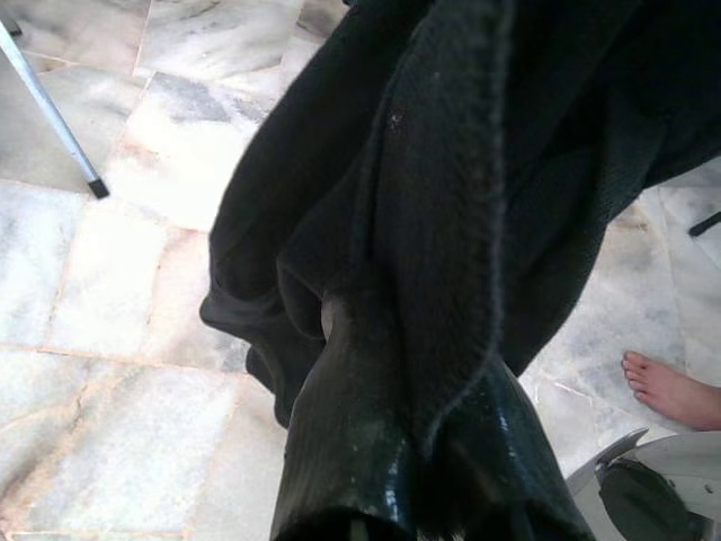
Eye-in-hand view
(1) Between the surface at (230, 16) and the surface at (688, 361), what's closest to the camera?
Solution: The surface at (688, 361).
(2) Could you figure out which of the surface at (568, 402) and the surface at (33, 292) is farther away?
Solution: The surface at (568, 402).
(3) Has the surface at (245, 52) got more than 60cm of space between it and the camera? Yes or no?
Solution: Yes.
(4) Which has the lower depth value, the surface at (23, 63) or the surface at (586, 333)?
Solution: The surface at (23, 63).
